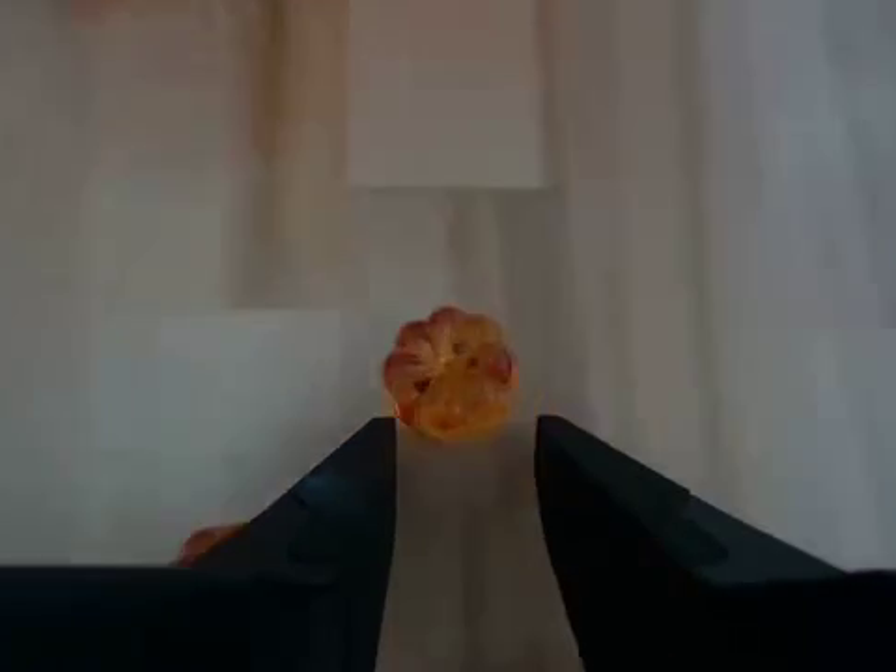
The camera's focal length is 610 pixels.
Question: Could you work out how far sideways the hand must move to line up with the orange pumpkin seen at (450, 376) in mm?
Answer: left by 3 millimetres

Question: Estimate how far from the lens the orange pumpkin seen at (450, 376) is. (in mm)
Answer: about 107 millimetres

